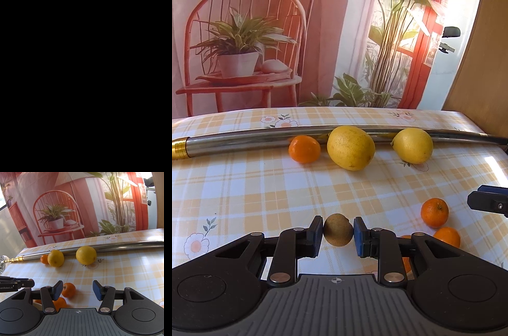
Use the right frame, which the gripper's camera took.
What distance is there between the brown kiwi near [337, 228] and the telescopic metal pole near [237, 142]? Tell me briefly.
Answer:
They're about 18.6 cm apart.
In this image, which is closer: the tangerine near [304, 149] or the checked tablecloth near [250, 196]? Tell me briefly.
Answer:
The checked tablecloth, by the look of it.
Camera-to-brown kiwi near [337, 228] range? Tell me briefly.
Answer:
Roughly 13.1 cm from the viewpoint.
Checking: how far is the telescopic metal pole near [237, 142] from my camera right now? Tell me briefly.
Answer:
It's 23.3 cm away.
Find the depth of the surface at [503, 175]. Tell me briefly.
Answer:
It's roughly 32.7 cm from the lens.
Tell me how far into the scene the surface at [228, 248] sits, measured from the camera. Tell me briefly.
Answer:
That's 7.4 cm.
